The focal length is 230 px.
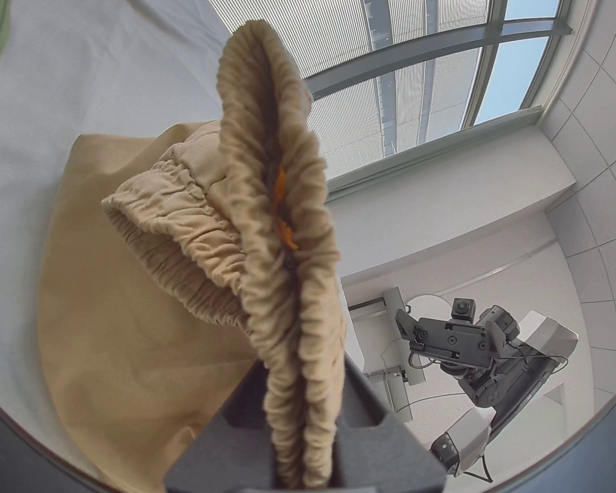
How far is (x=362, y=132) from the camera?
1.660 meters

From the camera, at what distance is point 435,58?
1.133m

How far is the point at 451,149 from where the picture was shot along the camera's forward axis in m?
1.872

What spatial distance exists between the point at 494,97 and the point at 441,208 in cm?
124.4

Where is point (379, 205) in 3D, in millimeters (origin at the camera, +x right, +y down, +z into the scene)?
(658, -366, 2042)

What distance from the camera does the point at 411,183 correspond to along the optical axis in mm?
1977

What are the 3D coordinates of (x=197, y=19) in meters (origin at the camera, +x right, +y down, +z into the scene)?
(-0.303, -0.618, 0.408)

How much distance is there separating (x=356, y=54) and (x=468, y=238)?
1917 millimetres

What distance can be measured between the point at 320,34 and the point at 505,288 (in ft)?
9.810

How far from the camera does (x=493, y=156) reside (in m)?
1.765

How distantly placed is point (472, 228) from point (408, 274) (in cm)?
92.0

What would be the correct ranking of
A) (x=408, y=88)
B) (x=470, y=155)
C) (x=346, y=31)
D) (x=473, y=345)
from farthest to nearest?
(x=470, y=155), (x=408, y=88), (x=346, y=31), (x=473, y=345)

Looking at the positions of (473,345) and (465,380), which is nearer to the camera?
(473,345)

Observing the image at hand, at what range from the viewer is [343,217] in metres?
2.124

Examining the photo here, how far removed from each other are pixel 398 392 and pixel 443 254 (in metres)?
1.541

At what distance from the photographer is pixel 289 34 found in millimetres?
887

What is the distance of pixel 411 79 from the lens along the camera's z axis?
50.31 inches

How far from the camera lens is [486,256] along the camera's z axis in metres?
2.274

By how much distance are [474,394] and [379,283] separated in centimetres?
237.4

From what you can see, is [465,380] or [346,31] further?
[346,31]

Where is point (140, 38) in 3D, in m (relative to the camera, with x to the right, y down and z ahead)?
(-0.247, -0.299, 0.204)

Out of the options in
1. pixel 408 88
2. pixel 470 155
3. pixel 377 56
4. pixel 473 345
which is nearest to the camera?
pixel 473 345

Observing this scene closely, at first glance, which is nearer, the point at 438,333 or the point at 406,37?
the point at 438,333
